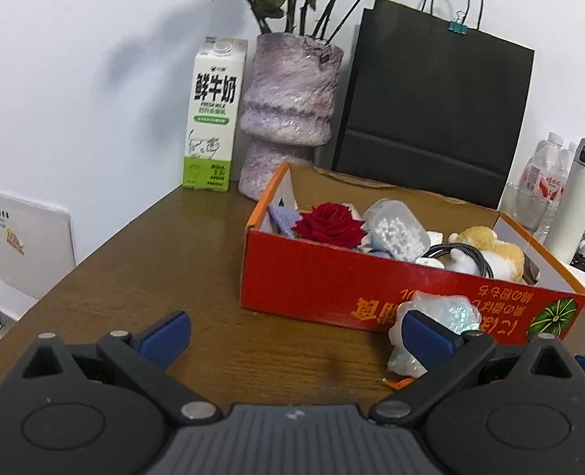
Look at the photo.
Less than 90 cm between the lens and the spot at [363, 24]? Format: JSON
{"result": true}
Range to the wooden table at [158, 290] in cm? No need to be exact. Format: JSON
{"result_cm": 26}
